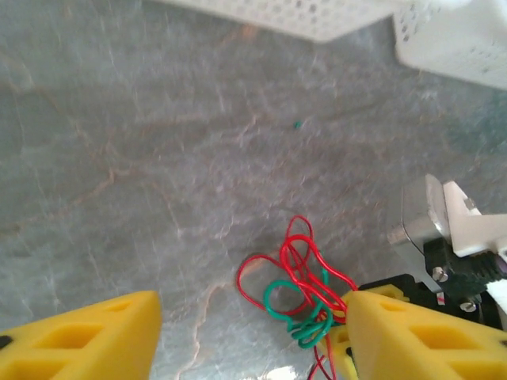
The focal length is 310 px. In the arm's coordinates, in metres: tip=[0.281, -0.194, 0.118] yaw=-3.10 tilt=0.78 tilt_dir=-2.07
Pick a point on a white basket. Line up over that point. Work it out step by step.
White basket: pixel (460, 43)
Where the gripper would land: (175, 279)
Offset right in the image ≈ 0.206 m
Offset up in the image ≈ 0.177 m
Image right, in the arm's axes = (cos(yaw), sin(yaw)) = (cos(-3.10), sin(-3.10)) = (-0.999, -0.042)
Image up, in the arm's axes = (-sin(yaw), cos(yaw)) = (0.042, -0.999)
Move = offset right * image right + offset up * image up = 0.206 * (-0.999, -0.042) + 0.177 * (0.042, -0.999) = (-0.198, -0.185) m
New position = tip + move = (0.281, -0.194) + (-0.198, -0.185) = (0.083, -0.379) m
Distance to move = sqrt((-0.198)^2 + (-0.185)^2) = 0.271 m
Already lined up (within 0.02 m)? 0.271 >= 0.02, so no
